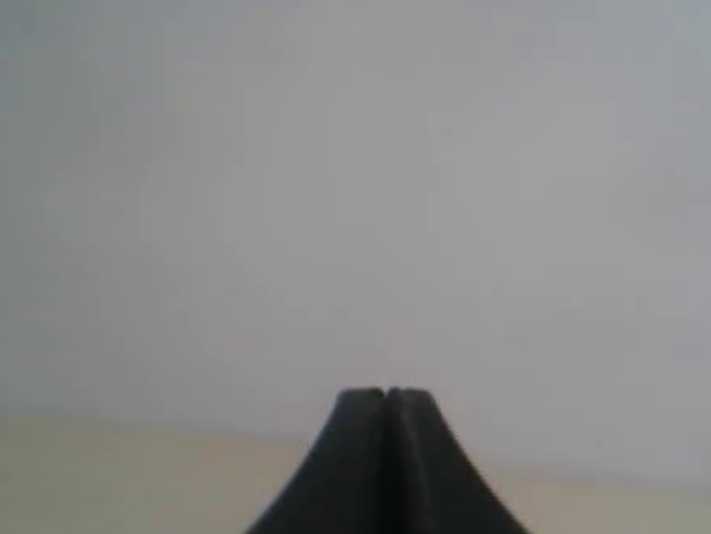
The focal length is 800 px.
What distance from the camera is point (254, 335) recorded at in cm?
63.8

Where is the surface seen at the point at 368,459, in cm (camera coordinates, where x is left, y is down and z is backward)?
(-0.2, 2.2, -9.5)

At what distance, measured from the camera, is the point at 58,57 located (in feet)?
1.827

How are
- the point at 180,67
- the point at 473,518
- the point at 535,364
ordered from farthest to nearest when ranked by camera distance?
the point at 535,364 → the point at 180,67 → the point at 473,518

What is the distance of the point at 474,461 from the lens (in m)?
0.685

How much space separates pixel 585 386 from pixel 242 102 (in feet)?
1.163

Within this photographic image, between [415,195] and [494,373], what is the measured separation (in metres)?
0.165

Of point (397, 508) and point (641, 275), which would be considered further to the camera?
point (641, 275)

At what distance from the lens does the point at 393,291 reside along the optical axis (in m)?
0.624

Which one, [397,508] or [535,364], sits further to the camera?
[535,364]

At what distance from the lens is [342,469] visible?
0.092m

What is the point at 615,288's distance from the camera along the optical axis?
24.56 inches

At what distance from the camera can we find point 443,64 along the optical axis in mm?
560

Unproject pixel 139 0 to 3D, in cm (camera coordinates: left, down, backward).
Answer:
(14.5, -18.0, -54.4)

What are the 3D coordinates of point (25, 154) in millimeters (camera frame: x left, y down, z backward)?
(234, -81, -582)

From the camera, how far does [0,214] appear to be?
0.599 m

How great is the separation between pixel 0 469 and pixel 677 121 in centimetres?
55.1

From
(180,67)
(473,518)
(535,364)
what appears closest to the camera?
(473,518)

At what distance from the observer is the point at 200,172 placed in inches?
23.13

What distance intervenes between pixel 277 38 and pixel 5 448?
368 millimetres

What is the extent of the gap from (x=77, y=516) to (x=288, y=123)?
12.08 inches

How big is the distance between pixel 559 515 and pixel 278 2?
1.448ft

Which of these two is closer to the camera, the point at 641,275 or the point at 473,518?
the point at 473,518
